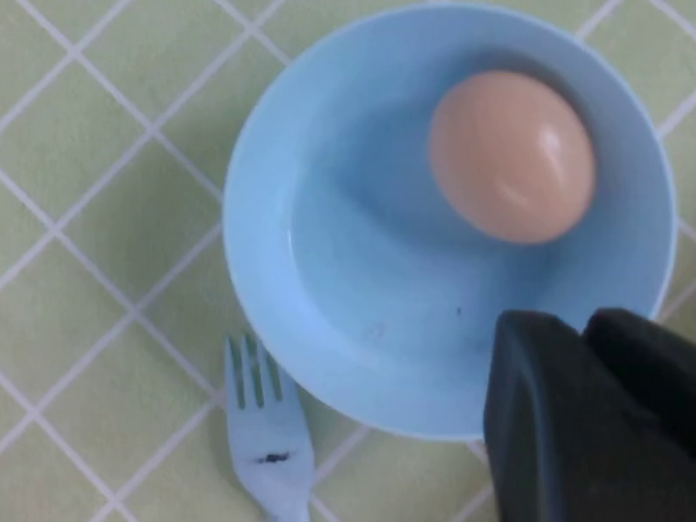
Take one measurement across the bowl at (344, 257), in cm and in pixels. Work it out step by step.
Real size ≈ 12.3 cm
Edges: (261, 337), (622, 82)
Size in pixels = √((622 - 261)² + (337 - 82)²) = 442 px
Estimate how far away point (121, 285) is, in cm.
29.6
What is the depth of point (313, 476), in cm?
27.7
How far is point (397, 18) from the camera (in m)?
0.248
